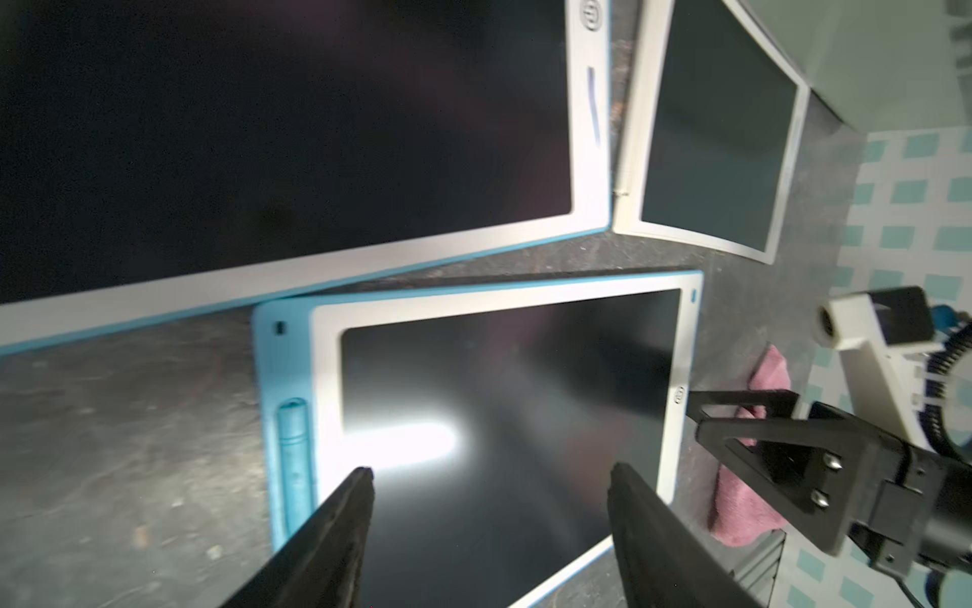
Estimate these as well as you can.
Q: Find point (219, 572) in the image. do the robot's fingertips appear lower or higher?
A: Higher.
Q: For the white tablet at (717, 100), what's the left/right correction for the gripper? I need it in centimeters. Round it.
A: 16 centimeters to the right.
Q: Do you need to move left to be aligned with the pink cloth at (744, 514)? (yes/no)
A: No.
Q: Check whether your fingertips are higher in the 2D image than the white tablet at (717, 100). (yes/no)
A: No.
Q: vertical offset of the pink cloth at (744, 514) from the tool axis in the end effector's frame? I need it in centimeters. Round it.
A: 24 centimeters down.
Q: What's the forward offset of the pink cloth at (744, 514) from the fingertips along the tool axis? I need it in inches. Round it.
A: 6 inches.
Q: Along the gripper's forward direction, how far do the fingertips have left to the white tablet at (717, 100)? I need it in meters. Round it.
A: 0.21 meters.
